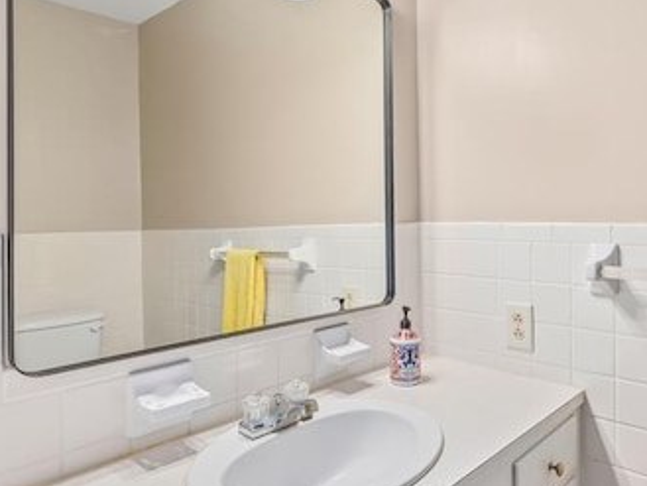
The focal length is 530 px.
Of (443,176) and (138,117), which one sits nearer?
(138,117)

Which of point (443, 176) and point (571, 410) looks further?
point (443, 176)

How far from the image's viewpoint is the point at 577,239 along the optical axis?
1146mm

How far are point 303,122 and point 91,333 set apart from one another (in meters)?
0.65

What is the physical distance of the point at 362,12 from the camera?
53.8 inches

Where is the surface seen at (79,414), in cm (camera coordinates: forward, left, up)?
(93, 38, -27)

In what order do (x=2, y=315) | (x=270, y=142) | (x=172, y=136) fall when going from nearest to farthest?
(x=2, y=315) < (x=172, y=136) < (x=270, y=142)

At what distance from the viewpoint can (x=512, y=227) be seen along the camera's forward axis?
1.27 meters

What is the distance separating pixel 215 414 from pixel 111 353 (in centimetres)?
25

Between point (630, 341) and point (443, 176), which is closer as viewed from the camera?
point (630, 341)

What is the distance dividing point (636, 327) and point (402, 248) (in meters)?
0.62

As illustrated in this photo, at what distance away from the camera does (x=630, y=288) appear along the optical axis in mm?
1063

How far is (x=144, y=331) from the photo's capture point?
1001mm

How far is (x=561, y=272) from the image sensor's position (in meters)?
1.18

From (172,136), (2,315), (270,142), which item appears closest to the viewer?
(2,315)

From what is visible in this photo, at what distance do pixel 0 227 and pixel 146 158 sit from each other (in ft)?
0.81

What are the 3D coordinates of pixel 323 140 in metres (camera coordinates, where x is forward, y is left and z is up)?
(1.33, -0.01, 0.26)

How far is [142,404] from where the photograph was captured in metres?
0.95

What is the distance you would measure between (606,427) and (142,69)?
1204 millimetres

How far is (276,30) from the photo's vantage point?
1.22 metres

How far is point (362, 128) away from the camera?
4.57 feet

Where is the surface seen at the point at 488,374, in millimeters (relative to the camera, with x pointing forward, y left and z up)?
(1289, -420, -329)

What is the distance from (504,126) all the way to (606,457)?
2.67 feet
